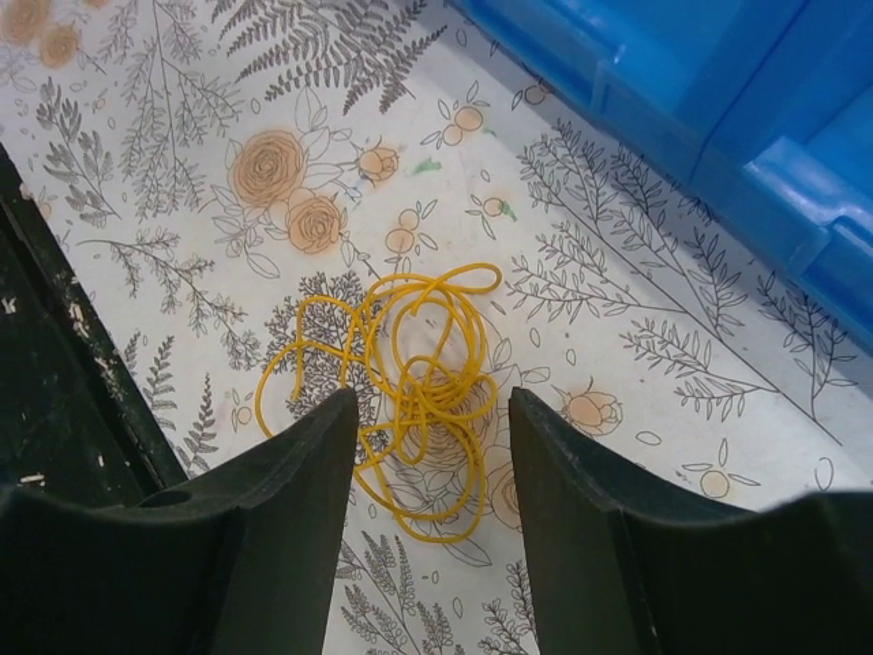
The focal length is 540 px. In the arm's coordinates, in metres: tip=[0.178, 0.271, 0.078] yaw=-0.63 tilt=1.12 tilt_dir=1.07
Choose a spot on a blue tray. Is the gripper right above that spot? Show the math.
Blue tray: at (741, 96)
Where the gripper would land: (475, 418)
Error right in the picture: about 0.085 m
Error up in the picture: about 0.075 m
Picture right, in the arm's axes = (cos(yaw), sin(yaw)) = (cos(-0.63), sin(-0.63)) = (0.808, -0.589)
Picture up, in the arm's axes = (-sin(yaw), cos(yaw)) = (0.589, 0.808)
Move = error right * picture right + error up * picture up = 0.085 * (0.808, -0.589) + 0.075 * (0.589, 0.808) = (0.113, 0.011) m
New position = tip + move = (0.178, 0.271) + (0.113, 0.011) = (0.291, 0.282) m
Length of the move = sqrt(0.113^2 + 0.011^2) = 0.114 m
Lined up (within 0.02 m)? 0.114 >= 0.02, so no
